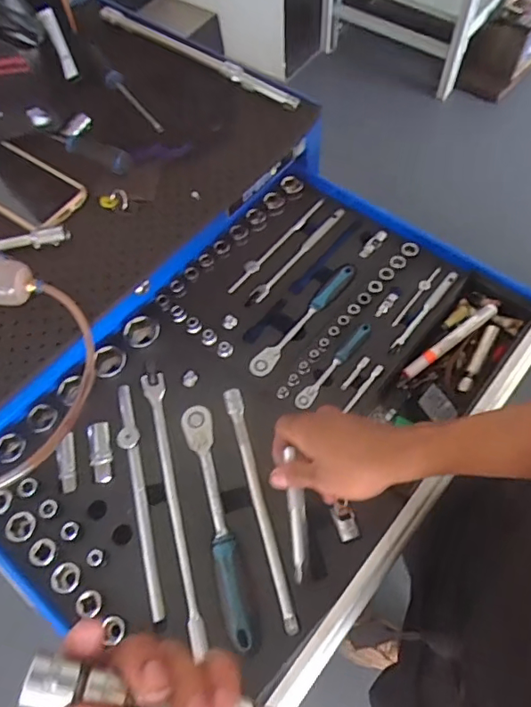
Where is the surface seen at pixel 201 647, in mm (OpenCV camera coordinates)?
(-57, 262, 465)

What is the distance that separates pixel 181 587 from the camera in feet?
1.651

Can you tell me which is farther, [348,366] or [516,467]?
[348,366]

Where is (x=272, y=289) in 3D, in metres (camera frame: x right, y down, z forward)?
(0.008, -0.080, 0.656)

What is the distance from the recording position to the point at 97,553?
50.6 centimetres

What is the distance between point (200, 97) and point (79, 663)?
2.315 ft

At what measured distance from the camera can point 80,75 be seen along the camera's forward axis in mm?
715

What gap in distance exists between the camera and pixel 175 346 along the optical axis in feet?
2.040

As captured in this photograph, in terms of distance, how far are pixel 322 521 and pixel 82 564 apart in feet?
0.783

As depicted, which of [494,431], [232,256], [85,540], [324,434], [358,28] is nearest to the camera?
[494,431]

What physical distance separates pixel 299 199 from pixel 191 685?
60.3cm

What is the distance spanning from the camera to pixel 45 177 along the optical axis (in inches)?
25.42

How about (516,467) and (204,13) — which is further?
(204,13)

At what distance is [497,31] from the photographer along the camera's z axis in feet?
6.646

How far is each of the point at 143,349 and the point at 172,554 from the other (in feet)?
0.763

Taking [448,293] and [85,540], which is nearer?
[85,540]

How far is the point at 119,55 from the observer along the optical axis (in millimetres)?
787

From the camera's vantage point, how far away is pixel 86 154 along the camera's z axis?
643 millimetres

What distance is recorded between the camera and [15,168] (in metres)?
0.662

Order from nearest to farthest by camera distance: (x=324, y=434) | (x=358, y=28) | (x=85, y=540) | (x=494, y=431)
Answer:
(x=494, y=431), (x=324, y=434), (x=85, y=540), (x=358, y=28)

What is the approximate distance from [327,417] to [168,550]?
0.694ft

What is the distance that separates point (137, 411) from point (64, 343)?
0.356 feet

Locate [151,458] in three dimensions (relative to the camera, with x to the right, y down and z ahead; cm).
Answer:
(-12.3, 11.2, 56.1)
